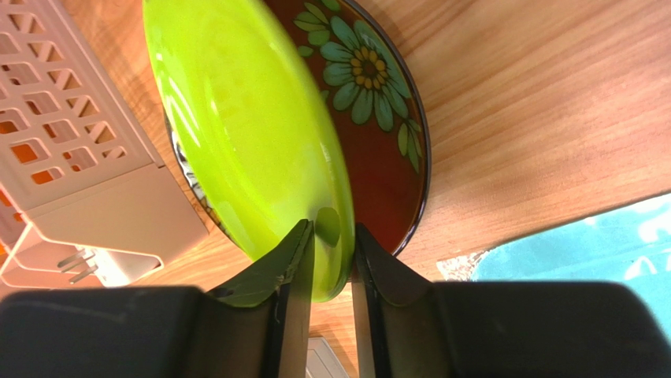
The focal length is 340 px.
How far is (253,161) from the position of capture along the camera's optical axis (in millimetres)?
167

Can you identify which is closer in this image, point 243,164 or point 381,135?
point 381,135

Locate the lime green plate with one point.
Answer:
(244,126)

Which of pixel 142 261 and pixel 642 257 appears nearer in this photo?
pixel 642 257

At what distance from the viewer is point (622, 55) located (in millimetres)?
108

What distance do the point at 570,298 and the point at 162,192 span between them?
10.23 inches

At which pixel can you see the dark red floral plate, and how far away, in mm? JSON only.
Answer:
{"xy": [378, 134], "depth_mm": 142}

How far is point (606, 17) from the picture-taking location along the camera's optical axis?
0.106 meters

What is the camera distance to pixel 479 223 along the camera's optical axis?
15.4 cm

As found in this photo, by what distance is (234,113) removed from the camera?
160 millimetres

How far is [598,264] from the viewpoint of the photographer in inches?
5.32

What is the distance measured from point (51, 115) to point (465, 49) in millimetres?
245

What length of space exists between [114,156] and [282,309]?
0.709 feet

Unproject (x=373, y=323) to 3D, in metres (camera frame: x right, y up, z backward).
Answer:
(0.010, -0.032, -0.079)

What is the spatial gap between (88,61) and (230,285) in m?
0.247

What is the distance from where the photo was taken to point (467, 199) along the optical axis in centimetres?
15.2

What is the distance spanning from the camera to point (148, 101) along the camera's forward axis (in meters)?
0.236

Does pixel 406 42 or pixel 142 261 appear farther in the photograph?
pixel 142 261

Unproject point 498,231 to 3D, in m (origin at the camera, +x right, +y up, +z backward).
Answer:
(0.074, -0.020, -0.151)
